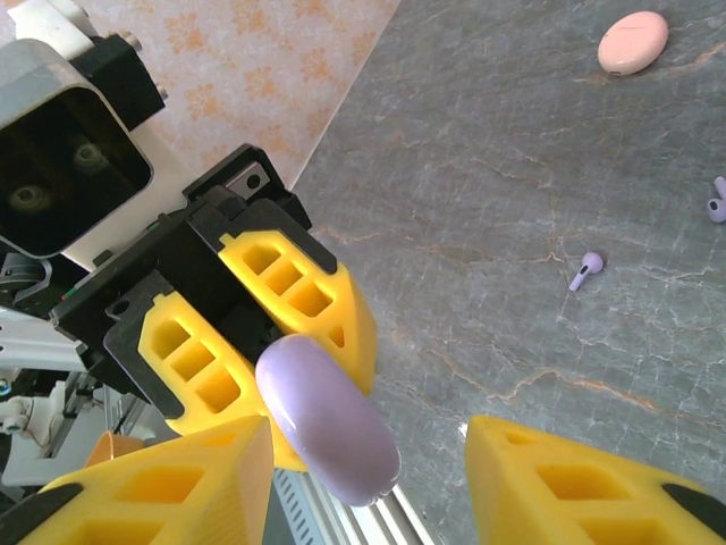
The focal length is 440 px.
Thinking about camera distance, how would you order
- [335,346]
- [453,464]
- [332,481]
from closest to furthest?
[332,481]
[335,346]
[453,464]

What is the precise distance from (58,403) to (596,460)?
1.48m

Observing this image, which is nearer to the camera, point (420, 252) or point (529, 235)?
point (529, 235)

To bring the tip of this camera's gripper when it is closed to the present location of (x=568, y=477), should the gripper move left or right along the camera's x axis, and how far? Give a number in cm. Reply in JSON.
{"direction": "right", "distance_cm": 3.2}

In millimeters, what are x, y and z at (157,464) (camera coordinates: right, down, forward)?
(-33, 31, 70)

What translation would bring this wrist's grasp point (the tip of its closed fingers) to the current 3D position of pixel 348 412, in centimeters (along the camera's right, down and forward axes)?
(-0.5, -0.2, 1.0)

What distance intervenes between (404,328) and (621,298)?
0.675 ft

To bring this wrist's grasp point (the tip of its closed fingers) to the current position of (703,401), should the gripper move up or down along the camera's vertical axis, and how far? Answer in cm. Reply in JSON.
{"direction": "down", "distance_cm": 4.6}

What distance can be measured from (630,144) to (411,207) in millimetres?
225

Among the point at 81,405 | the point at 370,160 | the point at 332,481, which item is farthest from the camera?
the point at 81,405

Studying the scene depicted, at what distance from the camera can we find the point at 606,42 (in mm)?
366

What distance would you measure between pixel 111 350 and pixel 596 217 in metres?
0.34

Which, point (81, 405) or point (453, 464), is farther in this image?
point (81, 405)

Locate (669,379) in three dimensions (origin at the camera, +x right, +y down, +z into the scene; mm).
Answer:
(196, 72, 285)

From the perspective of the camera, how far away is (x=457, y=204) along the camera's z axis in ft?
1.50

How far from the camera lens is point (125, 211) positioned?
153mm

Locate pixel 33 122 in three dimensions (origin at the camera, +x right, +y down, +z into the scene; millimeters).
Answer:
(-76, -33, 100)

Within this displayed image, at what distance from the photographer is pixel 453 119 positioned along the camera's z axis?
0.50 m

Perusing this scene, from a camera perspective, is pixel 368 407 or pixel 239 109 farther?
pixel 239 109

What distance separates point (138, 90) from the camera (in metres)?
0.13

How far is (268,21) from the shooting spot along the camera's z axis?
65.6 centimetres

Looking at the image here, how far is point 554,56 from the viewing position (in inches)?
16.71

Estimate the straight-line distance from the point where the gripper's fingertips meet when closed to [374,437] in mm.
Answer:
12

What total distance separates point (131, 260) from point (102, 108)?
0.176ft

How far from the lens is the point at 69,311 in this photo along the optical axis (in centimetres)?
13.9

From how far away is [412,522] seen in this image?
38.3cm

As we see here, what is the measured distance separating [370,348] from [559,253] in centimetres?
27.8
